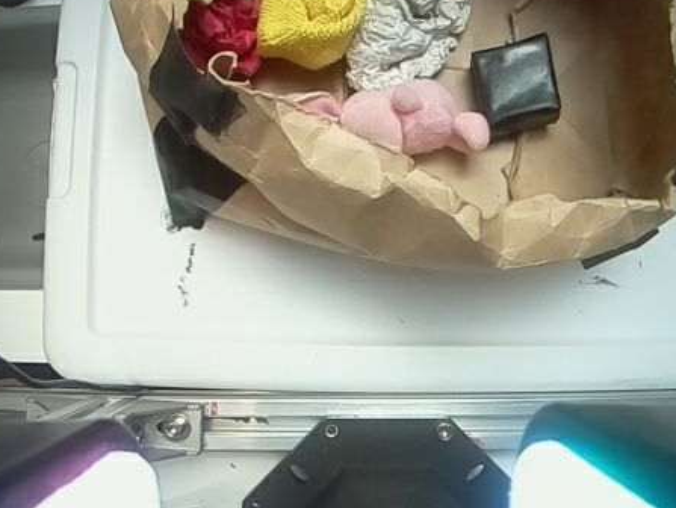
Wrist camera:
Calculate the distance from the pink plush toy at x=410, y=115 to the spot at x=29, y=79. (Unit: mm) Just the number.

226

what depth is the pink plush toy at x=410, y=115 at
(Unit: mm) Just the number.

257

How far are the spot at x=106, y=268 and the spot at x=660, y=257 from each other, in mm? Just the number.

314

Estimate how far the spot at x=71, y=286 lies from the spot at x=108, y=35 in the physical scene. (Unit: mm) Just the number.

148

Give me the depth of the spot at x=239, y=40. (Unit: mm) Just the number.

262

How far does the camera sit from the spot at x=108, y=35, in mm? Just the number.

284

